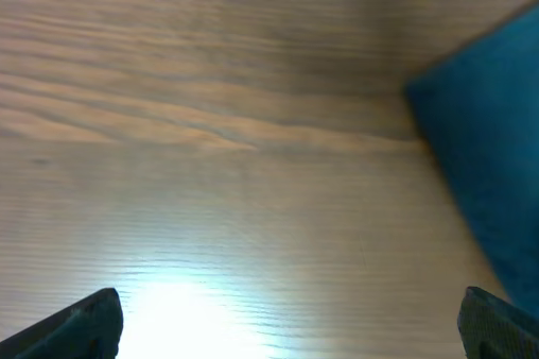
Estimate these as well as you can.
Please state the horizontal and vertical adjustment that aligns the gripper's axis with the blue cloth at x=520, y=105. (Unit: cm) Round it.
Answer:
right: 19 centimetres; up: 2 centimetres
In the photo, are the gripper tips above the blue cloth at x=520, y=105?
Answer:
no
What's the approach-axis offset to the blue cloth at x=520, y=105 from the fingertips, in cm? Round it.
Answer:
21 centimetres
